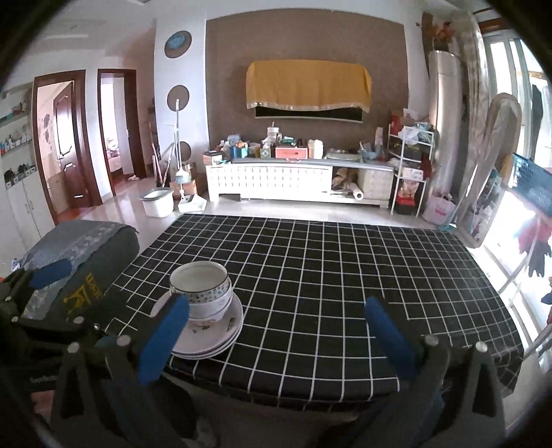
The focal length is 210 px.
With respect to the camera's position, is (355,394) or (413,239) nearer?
(355,394)

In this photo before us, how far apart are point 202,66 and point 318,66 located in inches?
46.14

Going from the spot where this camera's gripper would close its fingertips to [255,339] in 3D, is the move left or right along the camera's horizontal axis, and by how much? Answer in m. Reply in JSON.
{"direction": "left", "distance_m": 0.041}

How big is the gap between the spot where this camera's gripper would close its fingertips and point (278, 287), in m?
0.36

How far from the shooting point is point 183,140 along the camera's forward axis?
2001mm

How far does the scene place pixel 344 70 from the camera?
1.43m

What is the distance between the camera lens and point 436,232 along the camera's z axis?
2.193 feet

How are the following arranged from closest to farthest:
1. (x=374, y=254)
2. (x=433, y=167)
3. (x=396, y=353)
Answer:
(x=396, y=353) < (x=374, y=254) < (x=433, y=167)

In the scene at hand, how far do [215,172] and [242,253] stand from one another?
57.60 inches

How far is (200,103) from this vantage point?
178.0 centimetres

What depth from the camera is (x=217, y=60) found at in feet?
5.08

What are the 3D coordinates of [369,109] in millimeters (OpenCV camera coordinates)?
(889, -1185, 1629)

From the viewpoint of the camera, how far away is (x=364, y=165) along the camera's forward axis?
5.422 feet

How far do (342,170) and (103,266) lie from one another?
6.551ft

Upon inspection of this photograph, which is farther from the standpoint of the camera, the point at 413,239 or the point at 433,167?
the point at 433,167

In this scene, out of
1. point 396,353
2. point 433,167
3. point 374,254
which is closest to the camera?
point 396,353

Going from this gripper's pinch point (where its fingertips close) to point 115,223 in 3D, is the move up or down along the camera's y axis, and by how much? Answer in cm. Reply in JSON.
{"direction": "up", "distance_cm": 7.8}

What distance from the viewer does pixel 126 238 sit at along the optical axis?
74.6cm

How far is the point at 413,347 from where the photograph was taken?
0.06 meters

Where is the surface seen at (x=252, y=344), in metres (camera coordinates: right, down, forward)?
(-0.045, 0.205, 0.345)

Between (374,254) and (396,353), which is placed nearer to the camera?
(396,353)

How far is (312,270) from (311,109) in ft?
5.60

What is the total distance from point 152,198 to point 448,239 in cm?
205.0

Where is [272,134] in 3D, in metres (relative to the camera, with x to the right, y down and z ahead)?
(-0.038, -0.868, 1.720)

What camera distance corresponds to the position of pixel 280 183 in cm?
182.6

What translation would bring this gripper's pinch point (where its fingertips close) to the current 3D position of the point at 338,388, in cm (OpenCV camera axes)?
(10.0, 21.8, 13.4)

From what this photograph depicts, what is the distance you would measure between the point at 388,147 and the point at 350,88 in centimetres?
68.2
